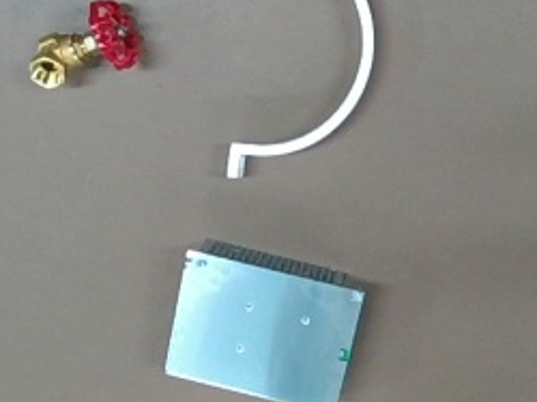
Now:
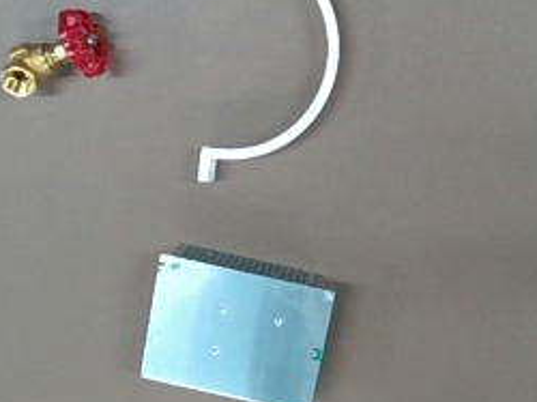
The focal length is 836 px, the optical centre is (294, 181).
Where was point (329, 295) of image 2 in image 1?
[358, 295]
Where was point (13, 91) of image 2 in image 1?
[42, 82]
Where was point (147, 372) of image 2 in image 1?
[171, 369]
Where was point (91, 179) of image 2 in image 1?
[118, 172]
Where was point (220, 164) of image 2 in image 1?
[249, 160]
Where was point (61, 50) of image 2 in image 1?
[91, 41]
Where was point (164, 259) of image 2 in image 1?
[191, 255]
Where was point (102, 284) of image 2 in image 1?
[127, 279]
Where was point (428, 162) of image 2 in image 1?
[461, 162]
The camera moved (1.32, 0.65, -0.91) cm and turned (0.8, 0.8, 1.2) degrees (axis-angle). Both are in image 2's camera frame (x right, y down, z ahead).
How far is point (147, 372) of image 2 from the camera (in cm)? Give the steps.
Match in image 1: (171, 369)
Lens distortion: small
Without the rotation = (171, 369) rotated by (-0.8, -0.8, -1.2) degrees = (163, 384)
Parallax in x = 163 − 147 = 16 px
Pixels from centre = 163 − 294 = -131 px
Depth = (focal length × move right − pixels from centre × move ahead) ÷ parallax = (836 × 1.32 − (-131) × (-0.91)) ÷ 16 = (1103.52 − 119.21) ÷ 16 = 984.31 ÷ 16 = 61.5 cm
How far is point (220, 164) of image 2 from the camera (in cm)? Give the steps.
Match in image 1: (249, 160)
Lens distortion: small
Without the rotation = (249, 160) rotated by (-0.8, -0.8, -1.2) degrees = (237, 173)
Parallax in x = 237 − 220 = 17 px
Pixels from centre = 237 − 294 = -57 px
Depth = (focal length × move right − pixels from centre × move ahead) ÷ parallax = (836 × 1.32 − (-57) × (-0.91)) ÷ 17 = (1103.52 − 51.87) ÷ 17 = 1051.65 ÷ 17 = 61.9 cm
